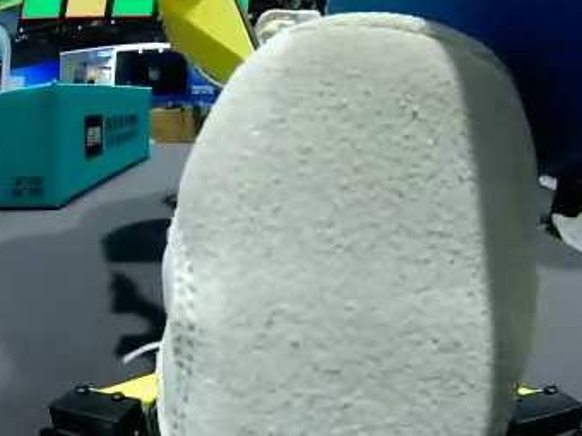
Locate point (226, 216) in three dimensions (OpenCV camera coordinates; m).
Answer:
(-0.009, 0.000, 0.048)

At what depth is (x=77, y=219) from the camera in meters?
0.33

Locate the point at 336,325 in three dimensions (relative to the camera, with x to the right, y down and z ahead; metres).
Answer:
(0.005, 0.013, 0.043)

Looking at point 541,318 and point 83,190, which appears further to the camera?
point 83,190

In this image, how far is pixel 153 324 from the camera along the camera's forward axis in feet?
0.59

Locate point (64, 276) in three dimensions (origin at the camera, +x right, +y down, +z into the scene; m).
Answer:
(-0.162, 0.037, 0.219)

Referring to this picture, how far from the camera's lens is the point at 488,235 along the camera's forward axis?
4.3 centimetres

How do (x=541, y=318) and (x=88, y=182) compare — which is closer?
(x=541, y=318)

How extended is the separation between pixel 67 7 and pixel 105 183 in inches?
236.43

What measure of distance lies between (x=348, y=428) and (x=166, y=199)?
412 mm

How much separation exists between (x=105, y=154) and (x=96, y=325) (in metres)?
0.38

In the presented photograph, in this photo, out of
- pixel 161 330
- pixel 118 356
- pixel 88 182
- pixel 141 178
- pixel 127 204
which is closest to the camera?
pixel 118 356

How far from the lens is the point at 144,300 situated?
0.669 feet

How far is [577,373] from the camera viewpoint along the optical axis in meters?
0.14

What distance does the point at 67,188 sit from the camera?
37.2cm

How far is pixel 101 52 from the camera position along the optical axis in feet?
15.51

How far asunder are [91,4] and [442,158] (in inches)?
250.76

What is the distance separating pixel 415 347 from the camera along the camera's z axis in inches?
1.61

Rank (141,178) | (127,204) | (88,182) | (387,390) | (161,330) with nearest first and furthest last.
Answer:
(387,390) → (161,330) → (127,204) → (88,182) → (141,178)

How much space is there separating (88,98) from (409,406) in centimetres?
48.8

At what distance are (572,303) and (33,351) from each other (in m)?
0.36

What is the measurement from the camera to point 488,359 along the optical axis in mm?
41

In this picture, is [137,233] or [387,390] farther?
[137,233]
